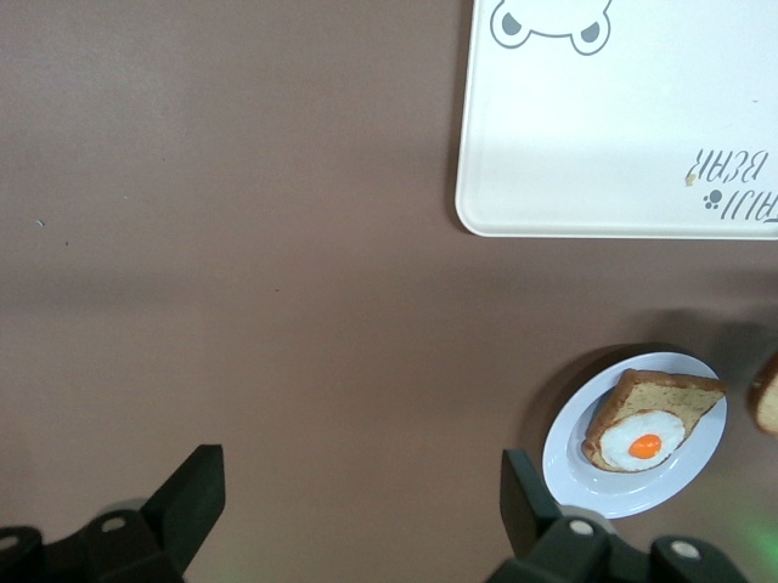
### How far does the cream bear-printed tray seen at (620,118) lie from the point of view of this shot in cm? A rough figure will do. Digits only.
42

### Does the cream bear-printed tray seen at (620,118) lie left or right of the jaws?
right

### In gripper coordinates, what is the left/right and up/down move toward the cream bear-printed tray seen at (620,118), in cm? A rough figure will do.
21 to the right, then 20 up

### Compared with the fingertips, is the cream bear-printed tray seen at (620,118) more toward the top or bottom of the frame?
top

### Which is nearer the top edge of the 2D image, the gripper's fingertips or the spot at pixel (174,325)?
the spot at pixel (174,325)

